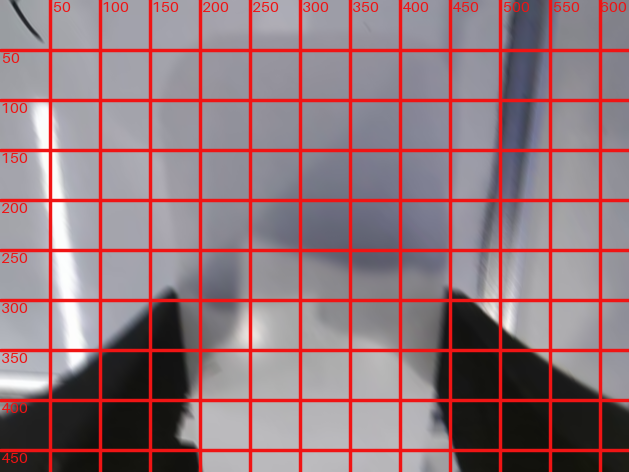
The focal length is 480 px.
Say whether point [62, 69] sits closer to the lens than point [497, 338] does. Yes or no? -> no
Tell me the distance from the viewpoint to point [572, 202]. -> Point [572, 202] sits about 24.7 cm away.
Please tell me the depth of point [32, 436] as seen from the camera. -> Roughly 6.4 cm.
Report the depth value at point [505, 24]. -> The depth is 22.1 cm.
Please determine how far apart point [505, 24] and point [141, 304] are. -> My estimate is 24.0 cm.
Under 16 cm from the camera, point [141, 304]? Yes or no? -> no
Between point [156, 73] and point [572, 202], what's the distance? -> Around 21.9 cm.
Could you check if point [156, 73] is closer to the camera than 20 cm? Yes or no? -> no
